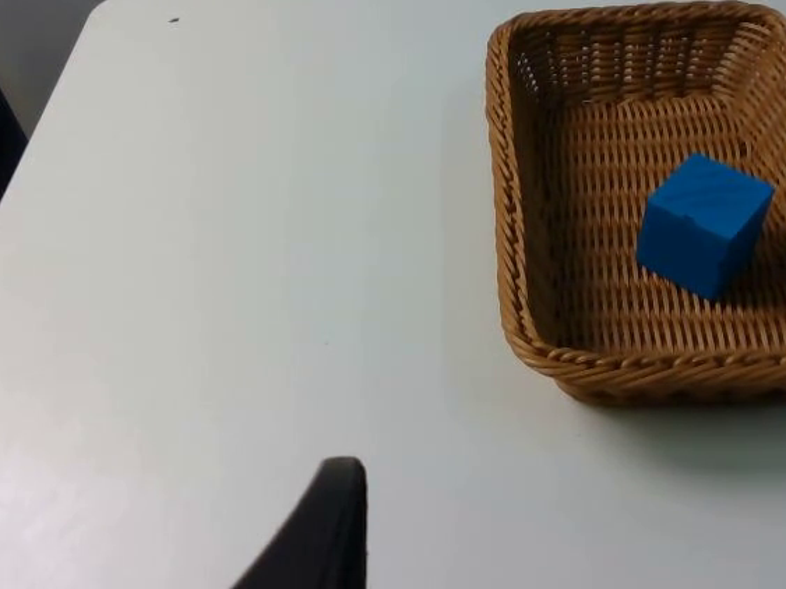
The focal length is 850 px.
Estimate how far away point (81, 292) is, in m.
0.56
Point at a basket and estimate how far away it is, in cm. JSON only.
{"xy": [513, 212], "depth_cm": 47.5}
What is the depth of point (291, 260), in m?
0.56
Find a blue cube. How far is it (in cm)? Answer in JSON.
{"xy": [704, 225], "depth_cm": 45.9}
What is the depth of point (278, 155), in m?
0.63
